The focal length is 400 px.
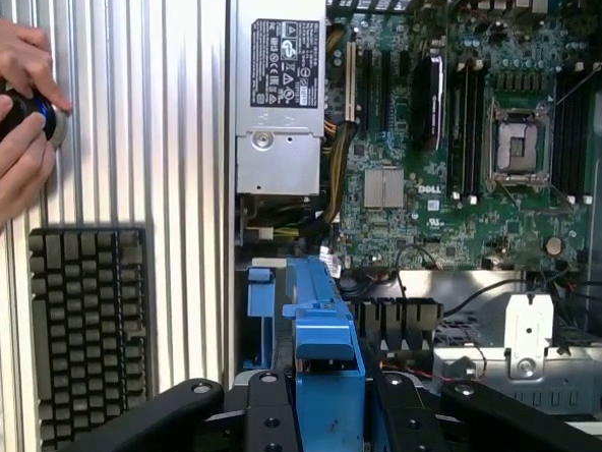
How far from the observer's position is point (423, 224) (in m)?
0.464

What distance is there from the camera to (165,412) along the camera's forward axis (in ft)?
0.290

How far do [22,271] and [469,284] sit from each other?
528mm

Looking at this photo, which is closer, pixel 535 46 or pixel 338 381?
pixel 338 381

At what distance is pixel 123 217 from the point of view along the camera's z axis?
46.3 centimetres

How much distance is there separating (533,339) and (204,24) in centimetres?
48.5

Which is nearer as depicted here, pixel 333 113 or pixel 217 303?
pixel 333 113

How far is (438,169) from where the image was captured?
1.513ft

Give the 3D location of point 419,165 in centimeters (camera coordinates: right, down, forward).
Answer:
(13.5, -6.9, 45.9)

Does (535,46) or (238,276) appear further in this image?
(535,46)

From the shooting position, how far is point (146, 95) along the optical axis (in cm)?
45.7

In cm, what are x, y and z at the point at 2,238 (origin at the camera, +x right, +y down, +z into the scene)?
(-34.8, 1.5, 45.3)

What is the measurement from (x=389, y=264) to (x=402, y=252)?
0.75 inches

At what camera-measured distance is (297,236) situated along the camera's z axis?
0.390m

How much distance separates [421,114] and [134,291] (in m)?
0.357

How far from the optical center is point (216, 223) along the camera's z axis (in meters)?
0.472

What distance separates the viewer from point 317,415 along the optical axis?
113mm

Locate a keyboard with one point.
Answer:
(89, 334)
